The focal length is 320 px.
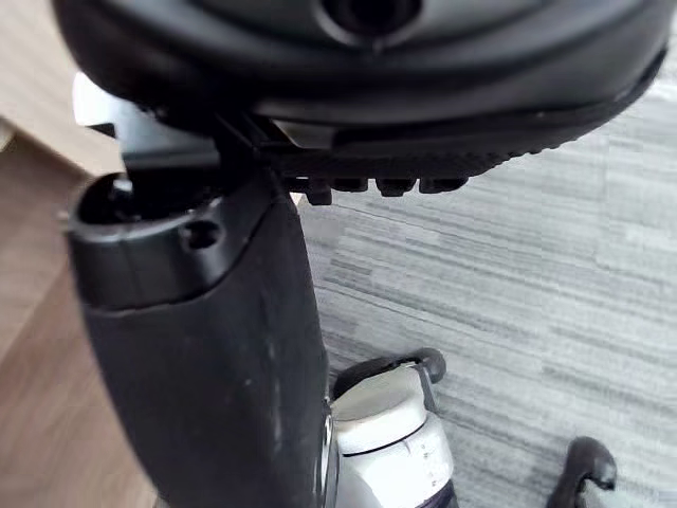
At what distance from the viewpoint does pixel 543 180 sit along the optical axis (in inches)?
25.66

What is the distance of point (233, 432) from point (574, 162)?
0.807 meters

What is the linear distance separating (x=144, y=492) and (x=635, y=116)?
1.157 m

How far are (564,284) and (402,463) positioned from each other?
1.615ft

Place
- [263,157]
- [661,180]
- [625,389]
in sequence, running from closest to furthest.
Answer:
[263,157] < [625,389] < [661,180]

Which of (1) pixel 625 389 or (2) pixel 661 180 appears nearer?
(1) pixel 625 389

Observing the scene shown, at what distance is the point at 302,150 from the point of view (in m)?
0.062

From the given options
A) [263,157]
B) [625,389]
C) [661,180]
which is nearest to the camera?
[263,157]

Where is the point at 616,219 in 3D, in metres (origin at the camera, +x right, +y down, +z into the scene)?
(0.512, -0.074, 0.600)

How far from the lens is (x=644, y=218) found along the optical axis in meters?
0.593

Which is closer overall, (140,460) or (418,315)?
(140,460)

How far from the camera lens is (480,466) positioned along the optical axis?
1.618ft

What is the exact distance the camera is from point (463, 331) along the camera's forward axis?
1.858 ft

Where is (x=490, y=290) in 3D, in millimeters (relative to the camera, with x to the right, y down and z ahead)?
(267, 59, 586)

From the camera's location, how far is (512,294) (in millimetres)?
577

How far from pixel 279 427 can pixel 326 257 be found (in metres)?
0.589

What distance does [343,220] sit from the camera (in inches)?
27.07

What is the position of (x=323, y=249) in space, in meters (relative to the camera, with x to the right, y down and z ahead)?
(-0.046, -0.020, 0.669)

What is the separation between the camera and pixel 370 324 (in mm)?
596

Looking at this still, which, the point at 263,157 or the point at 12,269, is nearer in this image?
the point at 263,157

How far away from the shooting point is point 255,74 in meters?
0.043

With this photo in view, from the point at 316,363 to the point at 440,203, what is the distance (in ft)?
2.059

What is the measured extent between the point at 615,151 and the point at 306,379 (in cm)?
84.1
